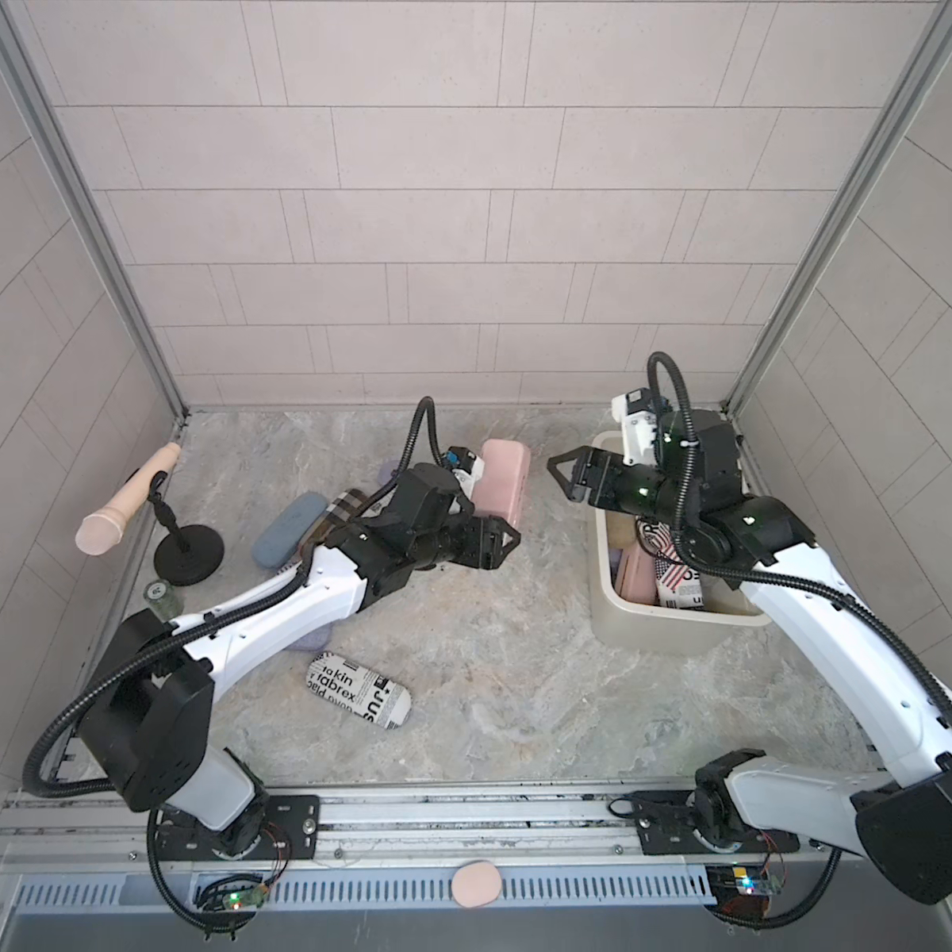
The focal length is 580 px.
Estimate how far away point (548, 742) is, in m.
0.81
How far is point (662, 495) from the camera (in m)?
0.62
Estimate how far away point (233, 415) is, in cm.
121.5
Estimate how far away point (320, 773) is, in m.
0.79
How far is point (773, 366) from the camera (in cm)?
114.5
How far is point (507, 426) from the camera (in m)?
1.20
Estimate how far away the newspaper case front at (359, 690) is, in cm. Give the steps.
Opposite edges: (310, 663), (408, 717)
True size ≈ 16.1 cm
Size in the image = sqrt((408 - 310)^2 + (717 - 663)^2) = 112 px
Distance from the camera = focal length * true size / size in the image = 580 * 16.1 / 112 = 83.4 cm
